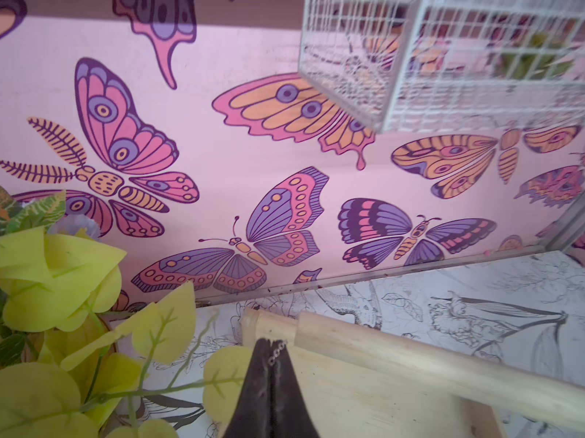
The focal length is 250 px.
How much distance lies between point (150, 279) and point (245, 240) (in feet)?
0.517

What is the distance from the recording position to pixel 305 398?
31.8 cm

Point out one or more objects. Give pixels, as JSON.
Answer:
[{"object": "crossbar", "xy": [425, 364]}]

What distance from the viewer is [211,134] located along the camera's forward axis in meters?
0.280

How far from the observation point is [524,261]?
56.2 cm

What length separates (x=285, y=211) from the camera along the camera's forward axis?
369 millimetres

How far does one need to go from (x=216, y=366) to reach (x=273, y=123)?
0.244 m

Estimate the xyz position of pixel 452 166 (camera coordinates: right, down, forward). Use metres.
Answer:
(0.256, -0.079, 0.421)

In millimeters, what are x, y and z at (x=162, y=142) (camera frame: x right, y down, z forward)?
(-151, -83, 270)

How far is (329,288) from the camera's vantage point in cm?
44.8

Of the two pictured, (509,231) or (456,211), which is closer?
(456,211)

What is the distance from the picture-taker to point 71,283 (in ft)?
0.470

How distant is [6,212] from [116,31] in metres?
0.171

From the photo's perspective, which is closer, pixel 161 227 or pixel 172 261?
pixel 161 227

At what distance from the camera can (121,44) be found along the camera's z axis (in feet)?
0.706

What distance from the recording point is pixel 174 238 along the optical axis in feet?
1.110

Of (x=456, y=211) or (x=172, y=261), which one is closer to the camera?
(x=172, y=261)

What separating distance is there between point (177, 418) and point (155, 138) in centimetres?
30.7
